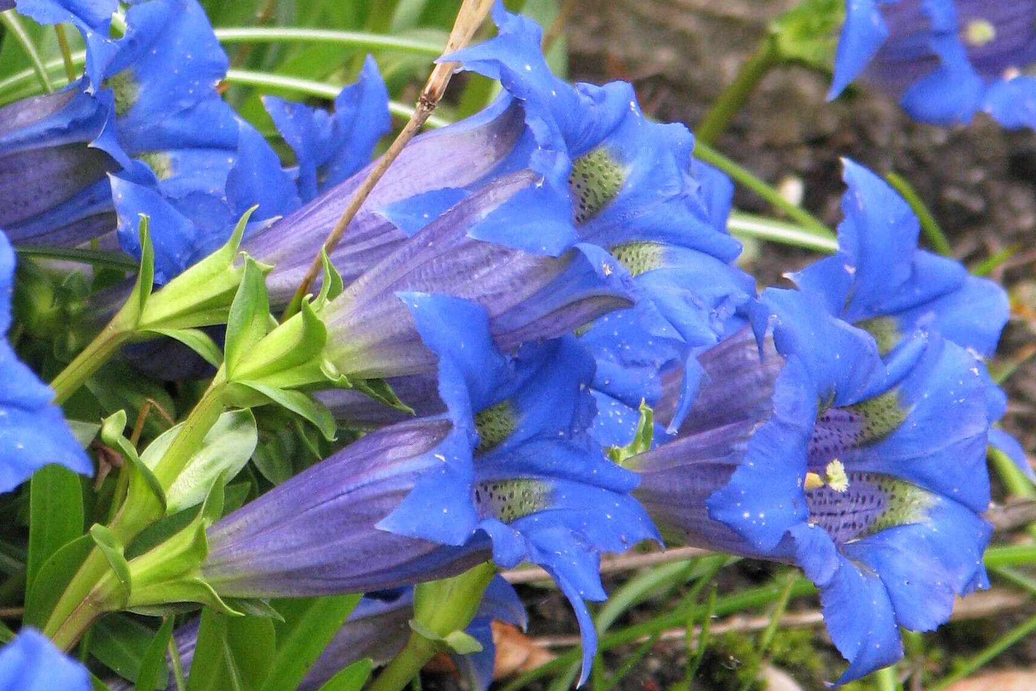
the trumpet-shaped flower at 448,483 width (real) - 4.3 centimetres
depth at the trumpet-shaped flower at 448,483 - 31.4 centimetres
